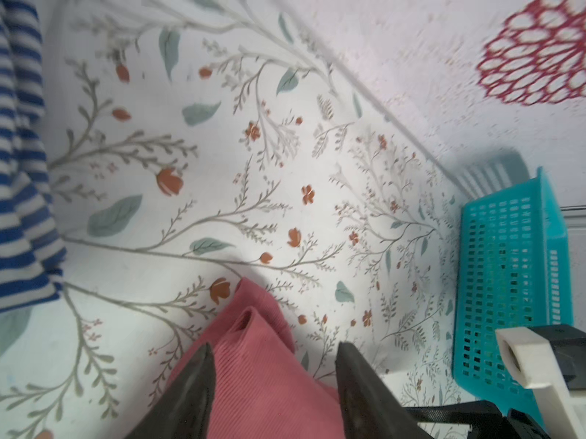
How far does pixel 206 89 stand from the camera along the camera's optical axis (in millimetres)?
170

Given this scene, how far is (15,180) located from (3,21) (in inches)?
2.39

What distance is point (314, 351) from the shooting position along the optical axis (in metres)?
0.215

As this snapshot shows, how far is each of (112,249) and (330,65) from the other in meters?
0.249

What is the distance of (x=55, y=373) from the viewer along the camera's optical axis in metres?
0.112

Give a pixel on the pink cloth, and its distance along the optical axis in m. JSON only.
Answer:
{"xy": [259, 379], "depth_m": 0.128}

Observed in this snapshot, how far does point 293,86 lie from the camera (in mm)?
222

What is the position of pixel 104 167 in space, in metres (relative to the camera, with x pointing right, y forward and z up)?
(-0.104, 0.130, 0.027)

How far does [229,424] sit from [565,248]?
0.651m

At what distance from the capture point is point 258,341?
133 mm

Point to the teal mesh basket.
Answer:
[511, 266]

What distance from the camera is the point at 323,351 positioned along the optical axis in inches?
8.75

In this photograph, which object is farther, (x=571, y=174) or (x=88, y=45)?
(x=571, y=174)

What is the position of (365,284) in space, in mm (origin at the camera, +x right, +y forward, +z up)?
(76, 267, -65)

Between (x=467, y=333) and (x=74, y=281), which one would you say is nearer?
(x=74, y=281)

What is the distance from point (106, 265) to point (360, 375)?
13.3 centimetres

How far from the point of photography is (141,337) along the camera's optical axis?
0.135 m

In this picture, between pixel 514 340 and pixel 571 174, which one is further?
pixel 571 174

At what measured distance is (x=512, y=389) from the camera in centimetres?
32.1
